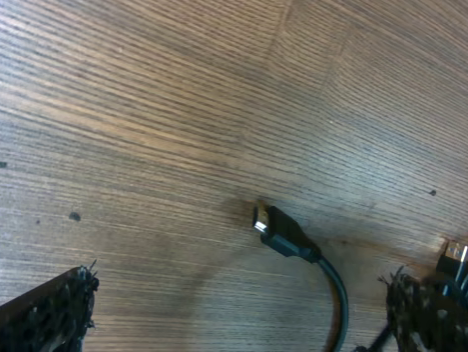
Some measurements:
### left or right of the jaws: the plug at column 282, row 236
right

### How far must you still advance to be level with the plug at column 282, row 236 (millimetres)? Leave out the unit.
66

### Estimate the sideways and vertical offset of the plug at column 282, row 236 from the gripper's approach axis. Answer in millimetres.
right by 20 and down by 31

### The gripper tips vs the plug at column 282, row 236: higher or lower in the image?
lower

